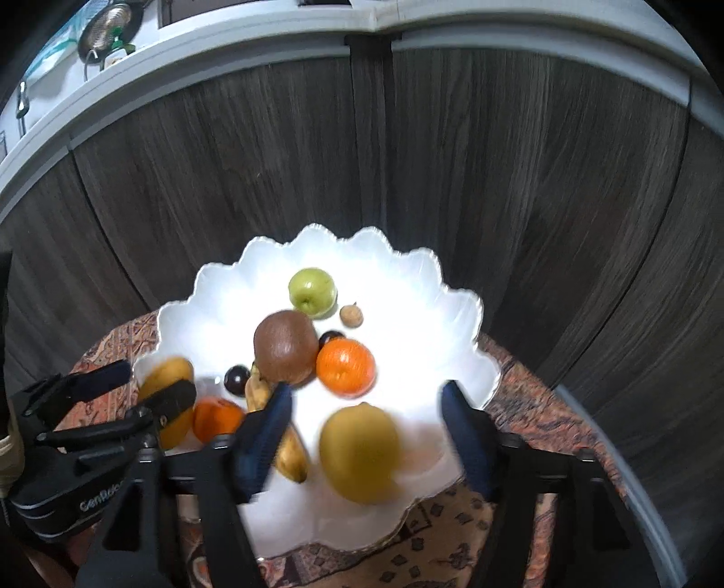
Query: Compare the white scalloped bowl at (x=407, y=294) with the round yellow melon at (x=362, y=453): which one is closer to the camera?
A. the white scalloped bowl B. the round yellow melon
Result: B
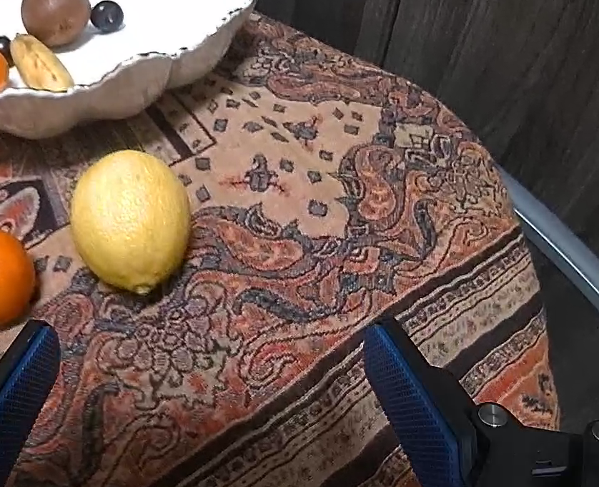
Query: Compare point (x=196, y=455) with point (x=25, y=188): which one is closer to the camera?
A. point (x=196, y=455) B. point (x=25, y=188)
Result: A
